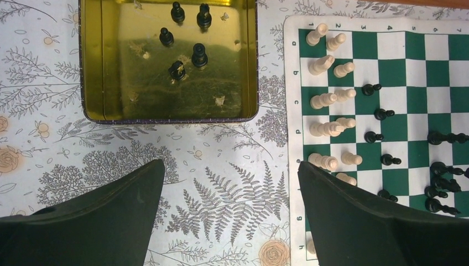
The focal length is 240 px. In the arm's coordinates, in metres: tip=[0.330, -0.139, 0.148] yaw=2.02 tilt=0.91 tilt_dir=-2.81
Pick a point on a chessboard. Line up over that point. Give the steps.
Chessboard: at (407, 54)
Where the gripper would land: (216, 154)
Gap right in the image ≈ 0.259 m
Gap up in the image ≈ 0.136 m
Image right, in the arm's axes = (cos(yaw), sin(yaw)) = (cos(2.02), sin(2.02)) = (-0.434, 0.901)
Image up, in the arm's axes = (-sin(yaw), cos(yaw)) = (-0.901, -0.434)
Move = gap right · image right + gap up · image up = 0.259 · (-0.434, 0.901) + 0.136 · (-0.901, -0.434) = (-0.235, 0.174) m
New position = tip + move = (0.330, -0.139) + (-0.235, 0.174) = (0.095, 0.035) m
Length of the move = √((-0.235)² + 0.174²) = 0.292 m
Lined up before moving (within 0.02 m)? 0.292 ≥ 0.02, so no
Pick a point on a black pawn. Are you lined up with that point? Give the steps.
Black pawn: at (199, 55)
Where the gripper would land: (216, 154)
Gap right in the image ≈ -0.023 m
Gap up in the image ≈ 0.105 m
Image right, in the arm's axes = (cos(yaw), sin(yaw)) = (cos(2.02), sin(2.02)) = (-0.434, 0.901)
Image up, in the arm's axes = (-sin(yaw), cos(yaw)) = (-0.901, -0.434)
Move = gap right · image right + gap up · image up = -0.023 · (-0.434, 0.901) + 0.105 · (-0.901, -0.434) = (-0.085, -0.066) m
New position = tip + move = (0.330, -0.139) + (-0.085, -0.066) = (0.245, -0.205) m
Length of the move = √((-0.085)² + (-0.066)²) = 0.108 m
Lined up (within 0.02 m)? 0.108 ≥ 0.02, so no
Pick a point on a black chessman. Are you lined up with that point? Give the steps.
Black chessman: at (371, 137)
Where the gripper would land: (216, 154)
Gap right in the image ≈ 0.201 m
Gap up in the image ≈ 0.022 m
Image right, in the arm's axes = (cos(yaw), sin(yaw)) = (cos(2.02), sin(2.02)) = (-0.434, 0.901)
Image up, in the arm's axes = (-sin(yaw), cos(yaw)) = (-0.901, -0.434)
Move = gap right · image right + gap up · image up = 0.201 · (-0.434, 0.901) + 0.022 · (-0.901, -0.434) = (-0.107, 0.172) m
New position = tip + move = (0.330, -0.139) + (-0.107, 0.172) = (0.223, 0.033) m
Length of the move = √((-0.107)² + 0.172²) = 0.203 m
Lined up (within 0.02 m)? 0.203 ≥ 0.02, so no
